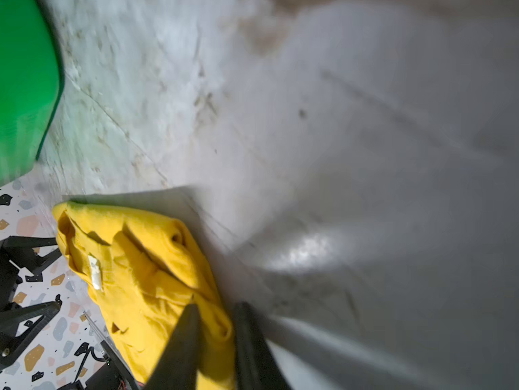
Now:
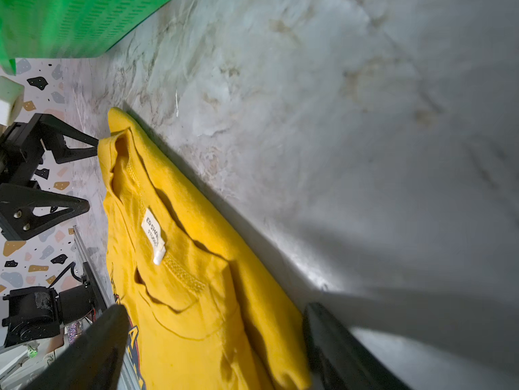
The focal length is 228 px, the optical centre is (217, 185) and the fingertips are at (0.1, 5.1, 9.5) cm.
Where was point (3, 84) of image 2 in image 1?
out of view
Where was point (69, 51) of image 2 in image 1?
[12, 173]
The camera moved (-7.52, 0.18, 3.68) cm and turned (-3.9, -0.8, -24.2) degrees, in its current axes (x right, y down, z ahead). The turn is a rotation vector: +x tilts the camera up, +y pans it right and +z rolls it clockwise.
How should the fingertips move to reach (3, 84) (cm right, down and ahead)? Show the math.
Match in image 1: out of view, so can't triangulate
Estimated depth ≈ 20.1 cm
Right of the camera ≈ -19.0 cm
Down from the camera ≈ -8.3 cm
Offset = (right, down, depth) − fingertips = (-19.0, -8.3, 20.1) − (0.1, 5.1, 9.5) = (-19.1, -13.4, 10.6) cm
Between the fingers? no
